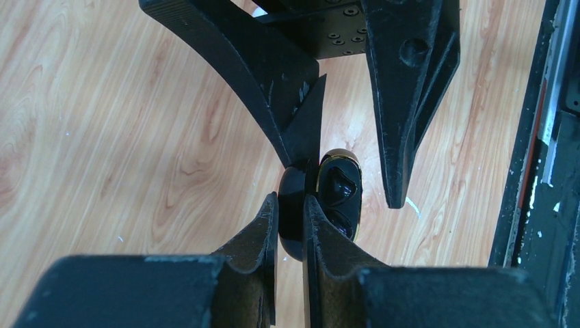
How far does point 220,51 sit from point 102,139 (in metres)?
0.272

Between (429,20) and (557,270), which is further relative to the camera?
(557,270)

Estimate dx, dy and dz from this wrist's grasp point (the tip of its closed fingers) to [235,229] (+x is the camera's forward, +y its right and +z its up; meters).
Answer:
(0.173, -0.064, -0.051)

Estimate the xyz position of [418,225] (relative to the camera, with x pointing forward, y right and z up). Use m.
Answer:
(0.348, 0.145, -0.069)

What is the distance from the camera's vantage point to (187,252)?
314 millimetres

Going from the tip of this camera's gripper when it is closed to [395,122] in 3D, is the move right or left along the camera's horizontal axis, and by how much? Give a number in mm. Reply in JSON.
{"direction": "right", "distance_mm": 38}

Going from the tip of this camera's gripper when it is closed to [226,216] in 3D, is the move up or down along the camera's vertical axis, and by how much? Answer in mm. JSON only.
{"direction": "down", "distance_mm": 37}

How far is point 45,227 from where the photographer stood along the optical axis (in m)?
0.300

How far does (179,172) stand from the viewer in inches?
12.68

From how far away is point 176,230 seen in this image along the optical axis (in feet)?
1.034

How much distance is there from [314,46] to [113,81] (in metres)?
0.277

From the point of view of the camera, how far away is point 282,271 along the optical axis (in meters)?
0.324

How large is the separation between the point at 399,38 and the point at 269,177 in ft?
0.845

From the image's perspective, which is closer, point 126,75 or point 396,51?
point 396,51

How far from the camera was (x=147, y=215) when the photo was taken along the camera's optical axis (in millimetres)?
313

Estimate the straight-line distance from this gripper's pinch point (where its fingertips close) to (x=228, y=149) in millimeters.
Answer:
199

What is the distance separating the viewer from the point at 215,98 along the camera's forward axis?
0.336 m

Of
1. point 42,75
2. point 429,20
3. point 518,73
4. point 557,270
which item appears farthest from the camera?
point 518,73

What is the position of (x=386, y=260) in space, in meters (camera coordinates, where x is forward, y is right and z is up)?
(0.339, 0.104, -0.107)

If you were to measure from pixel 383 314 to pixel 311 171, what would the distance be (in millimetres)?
108

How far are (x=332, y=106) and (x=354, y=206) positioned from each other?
22.7cm

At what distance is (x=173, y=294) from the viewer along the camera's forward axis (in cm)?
3.1

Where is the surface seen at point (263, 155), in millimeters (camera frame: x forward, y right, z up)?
(335, -36, 13)

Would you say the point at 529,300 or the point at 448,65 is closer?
the point at 529,300

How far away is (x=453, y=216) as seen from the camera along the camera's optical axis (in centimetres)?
35.4

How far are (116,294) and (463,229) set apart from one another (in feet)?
1.300

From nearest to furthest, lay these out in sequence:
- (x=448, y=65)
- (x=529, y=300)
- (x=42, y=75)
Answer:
(x=529, y=300), (x=448, y=65), (x=42, y=75)
